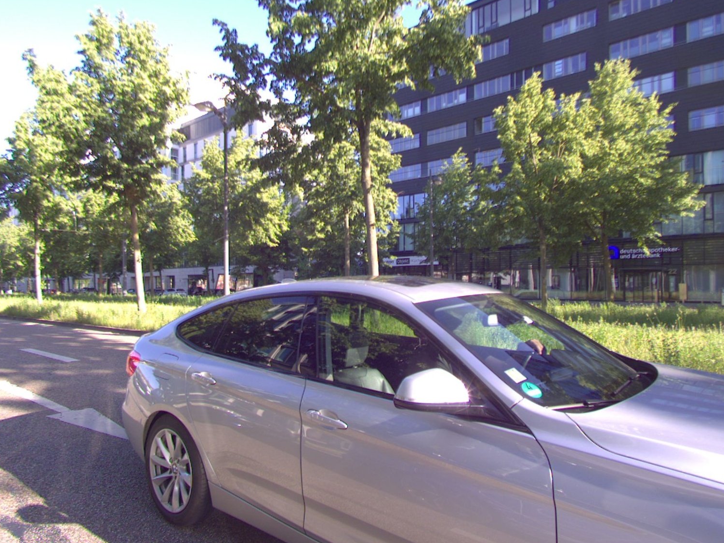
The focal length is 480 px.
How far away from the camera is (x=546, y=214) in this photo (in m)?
18.6

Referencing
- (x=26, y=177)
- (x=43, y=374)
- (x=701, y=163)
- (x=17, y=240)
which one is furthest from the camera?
(x=17, y=240)

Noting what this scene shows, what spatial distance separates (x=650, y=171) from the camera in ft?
89.8

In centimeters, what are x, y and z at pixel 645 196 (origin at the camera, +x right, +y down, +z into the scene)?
(1423, -367, 2517)

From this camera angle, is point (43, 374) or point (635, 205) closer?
point (43, 374)

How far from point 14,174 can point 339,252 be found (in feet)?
68.9

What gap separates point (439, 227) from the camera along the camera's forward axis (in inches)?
1294

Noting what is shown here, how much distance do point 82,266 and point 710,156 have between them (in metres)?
74.2

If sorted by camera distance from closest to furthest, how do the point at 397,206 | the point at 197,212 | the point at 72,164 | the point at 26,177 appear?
the point at 72,164 < the point at 26,177 < the point at 397,206 < the point at 197,212

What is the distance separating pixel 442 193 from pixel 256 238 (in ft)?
43.9

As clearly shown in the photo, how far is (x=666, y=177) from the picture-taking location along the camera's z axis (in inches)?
966

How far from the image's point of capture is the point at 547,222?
1927 cm

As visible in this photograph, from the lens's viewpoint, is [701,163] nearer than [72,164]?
No

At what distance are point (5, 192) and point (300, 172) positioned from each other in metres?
19.9

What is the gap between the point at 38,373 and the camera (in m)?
8.09

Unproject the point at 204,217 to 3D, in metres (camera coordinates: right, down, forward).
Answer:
(-10.37, -3.45, 30.97)

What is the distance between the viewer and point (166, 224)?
120 ft

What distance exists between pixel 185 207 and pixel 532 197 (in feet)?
72.4

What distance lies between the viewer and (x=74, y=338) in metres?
13.3

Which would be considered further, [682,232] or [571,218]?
[682,232]

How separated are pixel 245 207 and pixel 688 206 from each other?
25.7 meters

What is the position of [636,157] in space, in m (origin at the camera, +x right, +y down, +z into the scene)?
(14.03, -5.65, 25.63)

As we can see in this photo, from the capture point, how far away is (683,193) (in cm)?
2845
